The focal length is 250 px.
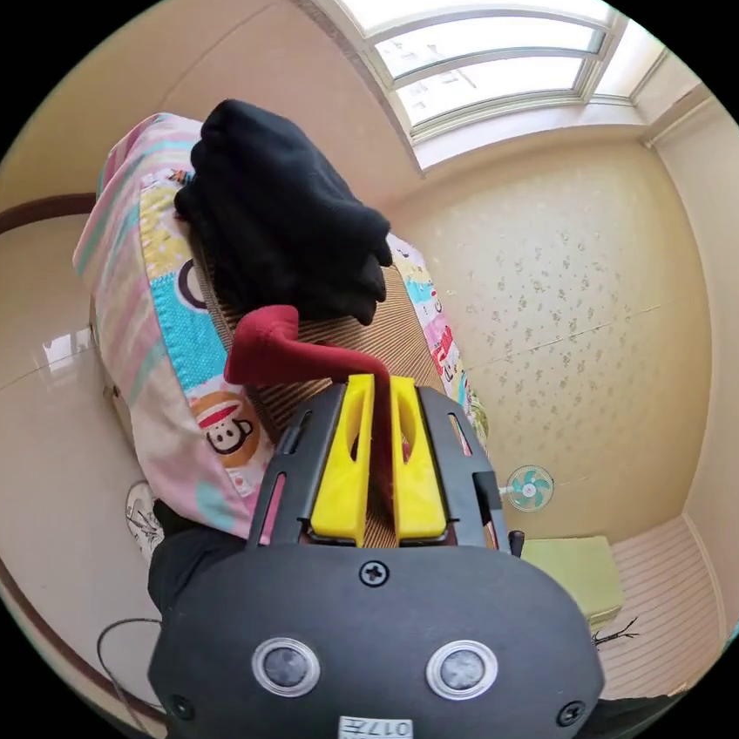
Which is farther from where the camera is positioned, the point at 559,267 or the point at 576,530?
the point at 576,530

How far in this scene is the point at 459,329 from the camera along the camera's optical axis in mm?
1904

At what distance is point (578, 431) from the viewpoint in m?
1.654

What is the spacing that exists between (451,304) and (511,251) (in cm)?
63.7

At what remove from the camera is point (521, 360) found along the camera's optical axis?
175.6 centimetres

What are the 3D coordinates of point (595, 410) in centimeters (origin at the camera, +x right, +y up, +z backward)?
(194.0, -33.1, -154.0)

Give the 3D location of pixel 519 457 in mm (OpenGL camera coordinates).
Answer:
(1417, -826, -1963)

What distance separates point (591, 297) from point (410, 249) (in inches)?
57.37

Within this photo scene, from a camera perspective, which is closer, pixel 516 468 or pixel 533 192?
pixel 533 192

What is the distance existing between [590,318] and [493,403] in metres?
1.092

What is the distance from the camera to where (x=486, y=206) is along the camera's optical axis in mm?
1523

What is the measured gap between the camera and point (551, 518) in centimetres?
196.2

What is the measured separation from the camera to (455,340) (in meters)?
1.945

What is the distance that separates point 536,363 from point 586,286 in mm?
757

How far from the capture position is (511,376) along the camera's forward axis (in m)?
1.825

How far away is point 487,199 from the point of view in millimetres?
1497

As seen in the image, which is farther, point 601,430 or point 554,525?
point 554,525

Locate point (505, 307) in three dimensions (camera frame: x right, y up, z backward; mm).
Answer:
(1043, 496, -1704)

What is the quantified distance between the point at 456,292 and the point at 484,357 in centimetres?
57.7

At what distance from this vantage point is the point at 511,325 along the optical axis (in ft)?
5.657

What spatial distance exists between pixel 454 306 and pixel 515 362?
0.680m
